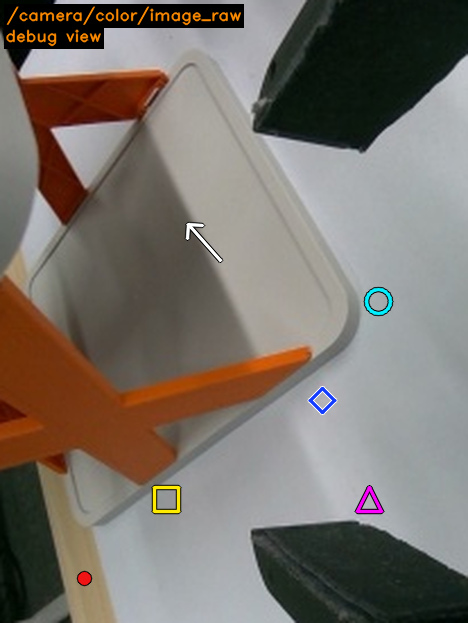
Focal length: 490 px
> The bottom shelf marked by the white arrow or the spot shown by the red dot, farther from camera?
The spot shown by the red dot.
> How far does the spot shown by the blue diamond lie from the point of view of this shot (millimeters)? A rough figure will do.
Roughly 242 mm.
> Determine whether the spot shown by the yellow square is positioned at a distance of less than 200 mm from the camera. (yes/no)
No.
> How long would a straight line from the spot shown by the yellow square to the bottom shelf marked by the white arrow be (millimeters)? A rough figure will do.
Roughly 176 mm.
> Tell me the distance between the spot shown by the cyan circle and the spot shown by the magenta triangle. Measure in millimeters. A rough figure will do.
Roughly 93 mm.
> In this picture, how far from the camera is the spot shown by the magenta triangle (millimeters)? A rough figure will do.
Roughly 215 mm.
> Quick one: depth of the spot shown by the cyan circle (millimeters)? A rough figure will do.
Roughly 234 mm.
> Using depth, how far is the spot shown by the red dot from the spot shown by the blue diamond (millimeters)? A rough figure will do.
Roughly 277 mm.
